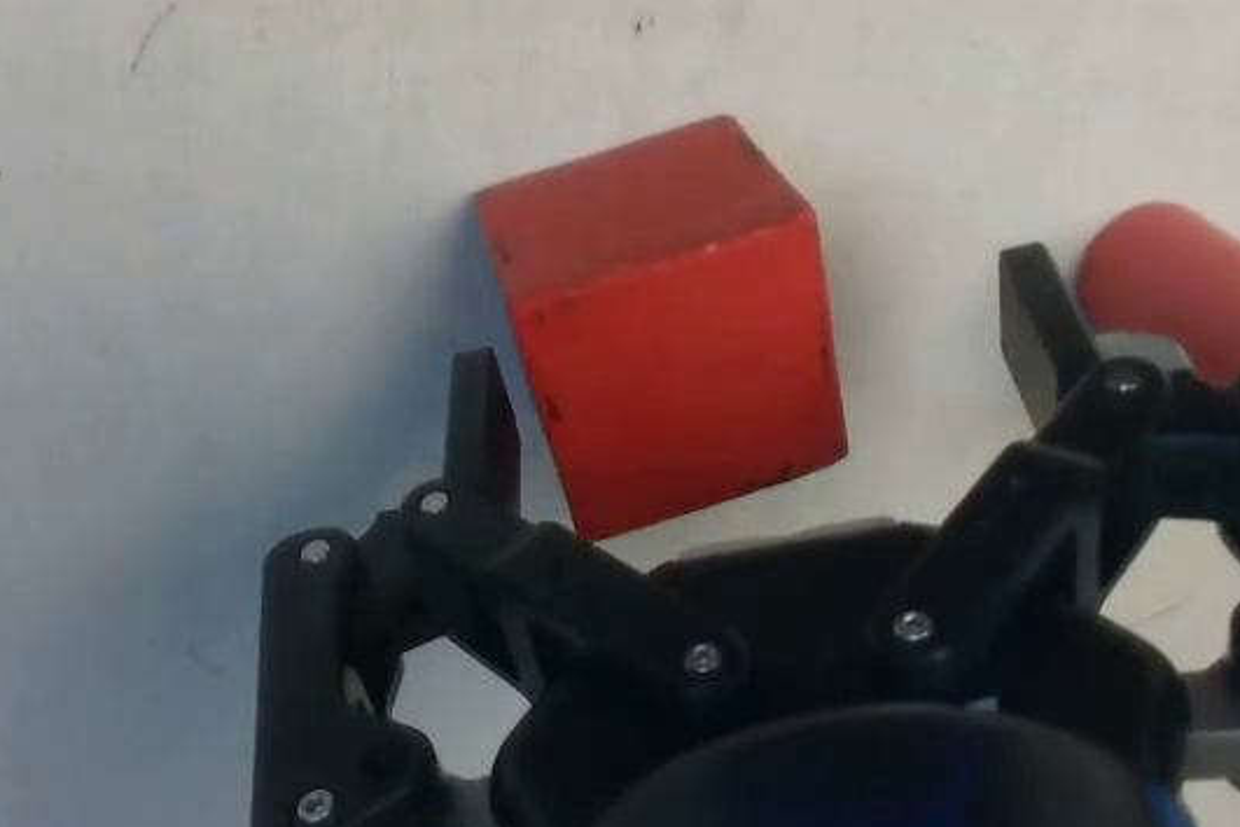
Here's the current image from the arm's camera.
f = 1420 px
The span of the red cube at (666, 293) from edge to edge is 4.9 cm.
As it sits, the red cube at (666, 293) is 5.0 cm tall.
